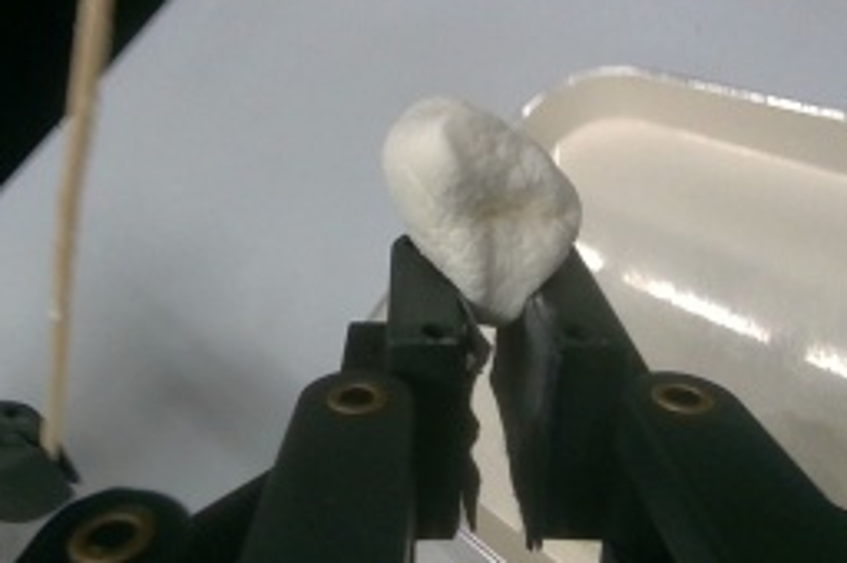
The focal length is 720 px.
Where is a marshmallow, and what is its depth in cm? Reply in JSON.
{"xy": [488, 203], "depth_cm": 9.3}
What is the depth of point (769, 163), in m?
0.216
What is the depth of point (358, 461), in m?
0.062
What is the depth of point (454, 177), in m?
0.091
